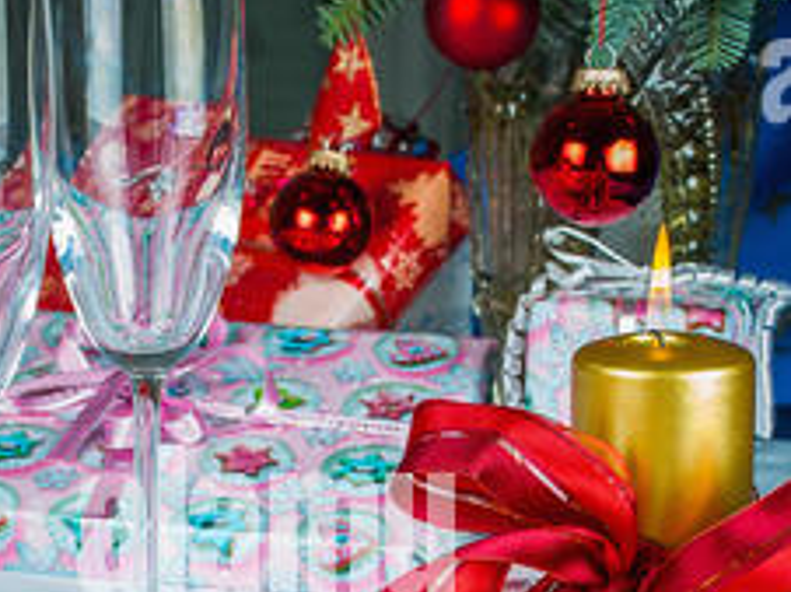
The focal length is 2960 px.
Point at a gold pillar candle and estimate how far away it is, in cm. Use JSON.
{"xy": [673, 422], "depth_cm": 77.0}
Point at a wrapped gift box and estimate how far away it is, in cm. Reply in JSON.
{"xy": [225, 467], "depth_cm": 99.7}
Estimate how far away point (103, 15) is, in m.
0.811
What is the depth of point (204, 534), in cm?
95.9
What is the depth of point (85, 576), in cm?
97.3
